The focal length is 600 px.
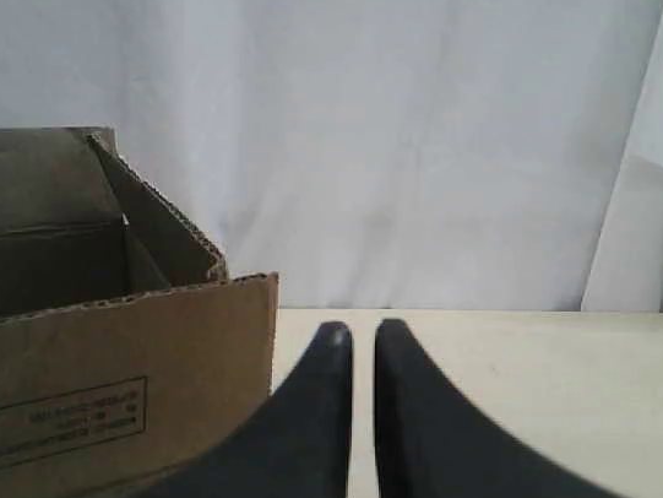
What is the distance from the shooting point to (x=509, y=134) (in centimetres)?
67.5

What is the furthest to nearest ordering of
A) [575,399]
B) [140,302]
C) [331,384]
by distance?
[575,399]
[140,302]
[331,384]

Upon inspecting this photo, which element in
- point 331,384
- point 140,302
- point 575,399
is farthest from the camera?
point 575,399

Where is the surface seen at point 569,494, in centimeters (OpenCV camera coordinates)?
(2.3, 2.4, 6.0)

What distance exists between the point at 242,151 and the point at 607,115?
1.356ft

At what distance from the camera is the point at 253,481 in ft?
0.21

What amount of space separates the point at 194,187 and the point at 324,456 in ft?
2.00

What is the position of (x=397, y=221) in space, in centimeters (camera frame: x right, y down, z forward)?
(7.7, -3.2, 70.1)

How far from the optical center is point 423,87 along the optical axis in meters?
0.64

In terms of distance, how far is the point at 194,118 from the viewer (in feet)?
2.05

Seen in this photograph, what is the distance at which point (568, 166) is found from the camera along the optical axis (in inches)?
27.57

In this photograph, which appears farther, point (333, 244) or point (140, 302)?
point (333, 244)

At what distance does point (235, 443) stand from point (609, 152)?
0.72 metres

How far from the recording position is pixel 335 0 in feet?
1.96

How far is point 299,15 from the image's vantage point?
59.8 cm

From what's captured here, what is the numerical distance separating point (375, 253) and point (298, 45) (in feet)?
0.82

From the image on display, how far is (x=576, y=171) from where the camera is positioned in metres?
0.70

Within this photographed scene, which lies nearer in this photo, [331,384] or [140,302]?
[331,384]

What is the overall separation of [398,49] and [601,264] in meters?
0.38

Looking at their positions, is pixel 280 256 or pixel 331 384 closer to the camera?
pixel 331 384

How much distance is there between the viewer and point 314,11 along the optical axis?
0.60 metres

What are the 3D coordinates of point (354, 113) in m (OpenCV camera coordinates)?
(0.025, -0.146, 0.644)

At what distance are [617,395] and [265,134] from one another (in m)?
0.45
